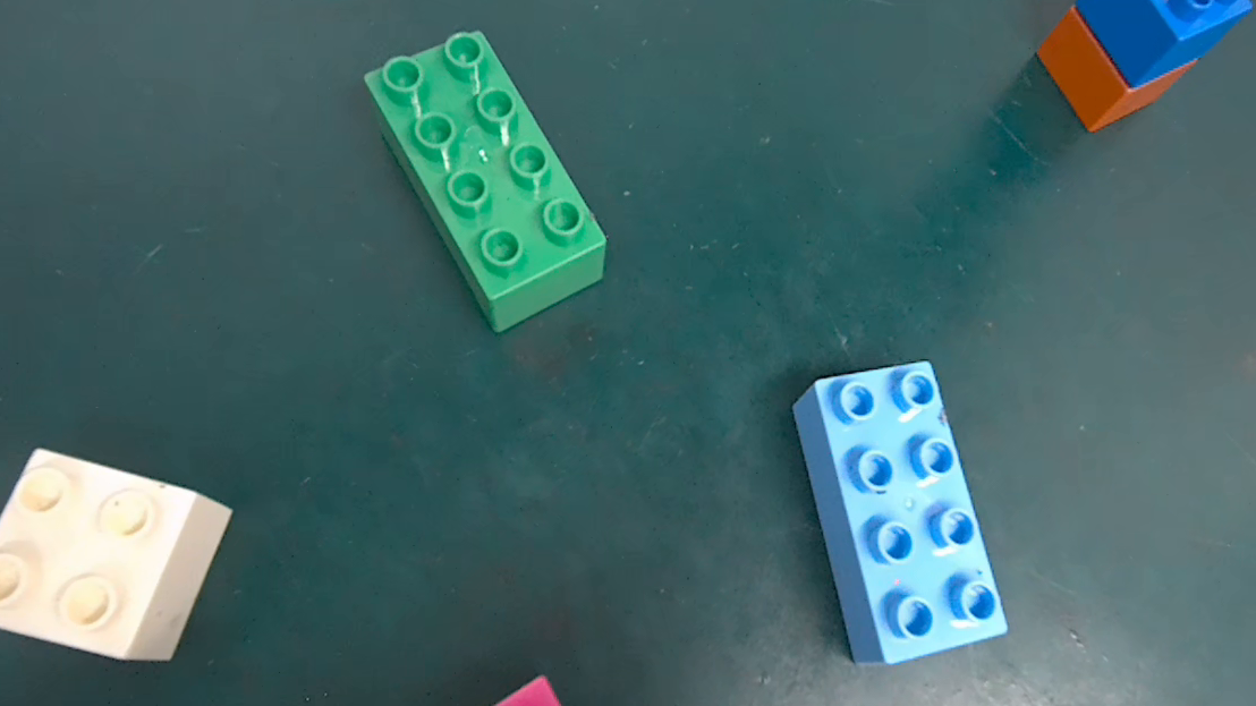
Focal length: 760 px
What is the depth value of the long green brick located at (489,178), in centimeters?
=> 17.6 cm
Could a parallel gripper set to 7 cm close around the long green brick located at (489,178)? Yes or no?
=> yes
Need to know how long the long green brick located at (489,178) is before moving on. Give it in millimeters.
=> 67 mm
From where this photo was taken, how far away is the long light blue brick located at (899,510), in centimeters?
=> 17.5 cm
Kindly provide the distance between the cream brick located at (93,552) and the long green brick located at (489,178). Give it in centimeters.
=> 10.6 cm
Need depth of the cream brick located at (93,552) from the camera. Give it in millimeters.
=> 145 mm
